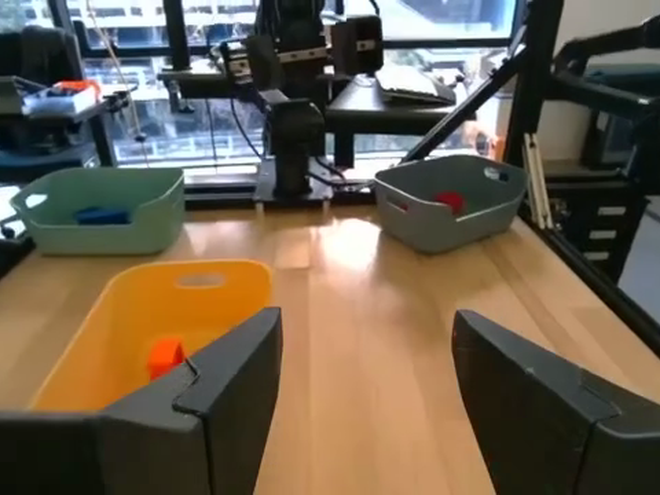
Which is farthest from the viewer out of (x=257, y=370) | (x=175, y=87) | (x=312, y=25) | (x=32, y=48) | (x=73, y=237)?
(x=32, y=48)

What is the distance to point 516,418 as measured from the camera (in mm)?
75

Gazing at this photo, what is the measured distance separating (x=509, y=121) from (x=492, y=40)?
306.7cm

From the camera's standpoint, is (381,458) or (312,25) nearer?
(381,458)

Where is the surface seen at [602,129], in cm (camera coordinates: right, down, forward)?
(204.3, -87.9, 331.5)

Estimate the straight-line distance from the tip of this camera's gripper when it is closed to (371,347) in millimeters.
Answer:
341

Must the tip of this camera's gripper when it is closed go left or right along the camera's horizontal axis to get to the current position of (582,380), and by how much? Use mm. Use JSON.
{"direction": "right", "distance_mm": 29}

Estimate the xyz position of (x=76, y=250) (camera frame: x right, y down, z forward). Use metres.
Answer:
(-0.341, 0.005, 0.593)

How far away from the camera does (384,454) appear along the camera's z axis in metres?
0.332

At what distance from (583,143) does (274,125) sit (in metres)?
3.445

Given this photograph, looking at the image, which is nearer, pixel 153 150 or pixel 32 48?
pixel 32 48

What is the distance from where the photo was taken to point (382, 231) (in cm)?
66.6

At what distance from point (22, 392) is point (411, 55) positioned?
3448 millimetres

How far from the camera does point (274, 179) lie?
0.791 meters

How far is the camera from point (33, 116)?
1645 millimetres

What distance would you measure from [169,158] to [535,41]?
8.887ft

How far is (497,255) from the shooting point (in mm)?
603

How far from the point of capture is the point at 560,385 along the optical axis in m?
0.067

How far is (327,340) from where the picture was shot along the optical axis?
1.473 feet

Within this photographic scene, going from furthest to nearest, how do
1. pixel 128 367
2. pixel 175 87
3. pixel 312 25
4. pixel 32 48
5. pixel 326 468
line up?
pixel 32 48
pixel 175 87
pixel 312 25
pixel 128 367
pixel 326 468

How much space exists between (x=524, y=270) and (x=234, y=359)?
0.561 metres

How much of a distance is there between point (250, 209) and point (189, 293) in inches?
12.68

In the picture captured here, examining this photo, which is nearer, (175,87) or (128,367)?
(128,367)

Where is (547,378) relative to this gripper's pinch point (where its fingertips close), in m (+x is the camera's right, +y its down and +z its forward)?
(0.024, 0.000, -0.040)

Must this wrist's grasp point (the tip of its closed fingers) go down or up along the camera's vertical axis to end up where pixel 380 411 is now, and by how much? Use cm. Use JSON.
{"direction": "down", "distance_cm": 11.7}

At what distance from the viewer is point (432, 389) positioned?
389 millimetres

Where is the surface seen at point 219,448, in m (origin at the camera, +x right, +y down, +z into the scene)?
(-0.016, 0.029, 0.063)
